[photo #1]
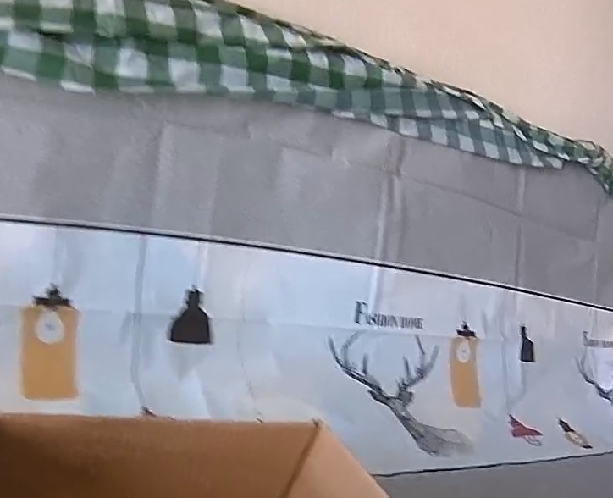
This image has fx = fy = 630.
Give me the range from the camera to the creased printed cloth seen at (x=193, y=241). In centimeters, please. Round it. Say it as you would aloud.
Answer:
Seventy-one centimetres
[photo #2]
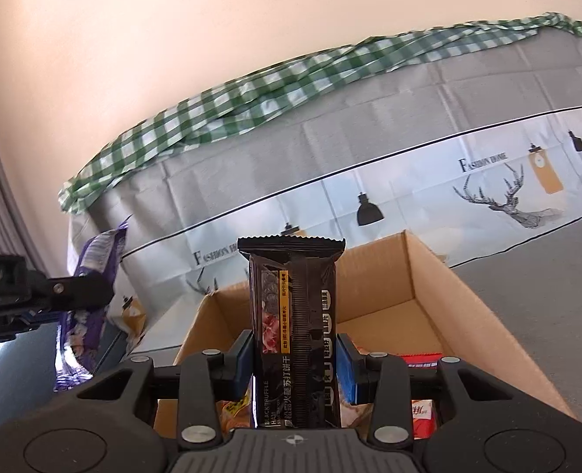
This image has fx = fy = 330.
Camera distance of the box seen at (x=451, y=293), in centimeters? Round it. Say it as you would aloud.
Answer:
Twenty-eight centimetres
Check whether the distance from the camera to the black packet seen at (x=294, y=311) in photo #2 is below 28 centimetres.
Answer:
Yes
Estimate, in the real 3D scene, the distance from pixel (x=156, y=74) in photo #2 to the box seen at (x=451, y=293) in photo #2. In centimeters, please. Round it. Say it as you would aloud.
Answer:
Eighty-eight centimetres
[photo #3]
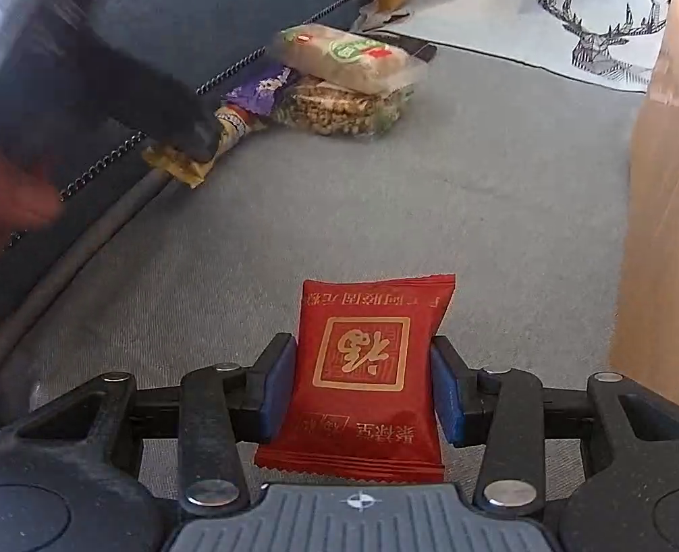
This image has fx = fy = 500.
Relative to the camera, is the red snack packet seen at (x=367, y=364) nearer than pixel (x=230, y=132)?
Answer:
Yes
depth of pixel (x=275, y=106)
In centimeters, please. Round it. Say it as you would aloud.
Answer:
Thirty-five centimetres
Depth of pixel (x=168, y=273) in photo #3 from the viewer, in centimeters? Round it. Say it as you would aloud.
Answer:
Twenty-six centimetres
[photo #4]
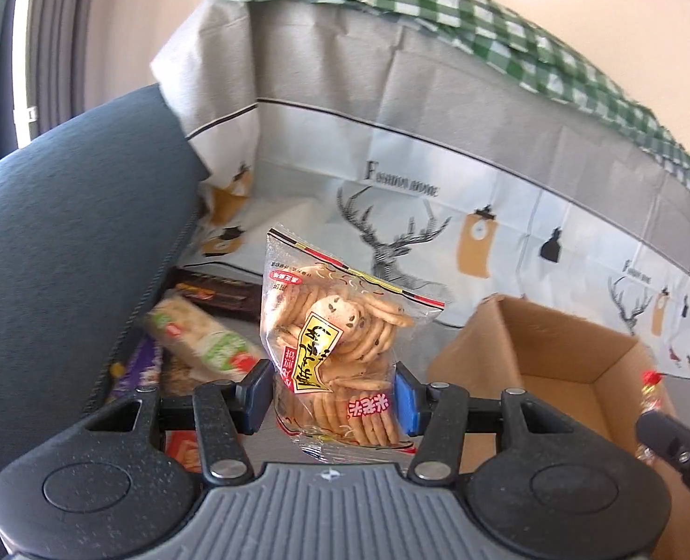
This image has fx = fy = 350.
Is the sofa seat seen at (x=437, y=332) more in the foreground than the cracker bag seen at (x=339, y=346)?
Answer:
No
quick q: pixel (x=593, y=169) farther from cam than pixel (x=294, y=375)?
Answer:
Yes
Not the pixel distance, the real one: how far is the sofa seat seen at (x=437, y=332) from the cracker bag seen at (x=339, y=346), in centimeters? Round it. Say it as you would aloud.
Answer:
Thirty-two centimetres
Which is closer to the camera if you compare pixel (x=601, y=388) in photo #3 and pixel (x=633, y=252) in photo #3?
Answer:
Pixel (x=601, y=388) in photo #3
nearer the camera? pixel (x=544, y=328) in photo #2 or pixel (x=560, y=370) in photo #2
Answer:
Pixel (x=560, y=370) in photo #2
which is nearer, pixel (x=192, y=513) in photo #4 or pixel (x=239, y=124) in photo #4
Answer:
Pixel (x=192, y=513) in photo #4
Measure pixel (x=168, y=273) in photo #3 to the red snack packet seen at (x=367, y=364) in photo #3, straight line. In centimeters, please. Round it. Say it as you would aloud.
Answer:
Seventeen centimetres
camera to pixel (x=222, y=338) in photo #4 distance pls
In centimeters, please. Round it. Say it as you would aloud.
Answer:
Twenty-six centimetres
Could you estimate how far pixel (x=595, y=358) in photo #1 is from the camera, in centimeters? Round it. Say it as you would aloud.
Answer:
One hundred nineteen centimetres
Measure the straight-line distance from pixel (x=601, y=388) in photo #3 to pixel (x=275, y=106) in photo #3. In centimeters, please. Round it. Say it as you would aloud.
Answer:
Thirty-two centimetres
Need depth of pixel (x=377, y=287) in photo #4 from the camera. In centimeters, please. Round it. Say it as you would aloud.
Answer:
Fifteen centimetres
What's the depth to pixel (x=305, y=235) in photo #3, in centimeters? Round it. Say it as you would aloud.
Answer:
Twenty-eight centimetres
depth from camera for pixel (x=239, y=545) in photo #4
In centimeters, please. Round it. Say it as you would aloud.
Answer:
Four centimetres
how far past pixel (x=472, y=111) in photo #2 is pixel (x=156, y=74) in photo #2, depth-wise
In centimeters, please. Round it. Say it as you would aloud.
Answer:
Fifteen centimetres
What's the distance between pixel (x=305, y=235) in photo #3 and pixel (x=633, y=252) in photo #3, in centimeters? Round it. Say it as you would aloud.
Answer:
Eighteen centimetres
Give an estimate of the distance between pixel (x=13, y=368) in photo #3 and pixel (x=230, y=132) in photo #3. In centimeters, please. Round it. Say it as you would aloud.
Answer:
Twenty-one centimetres
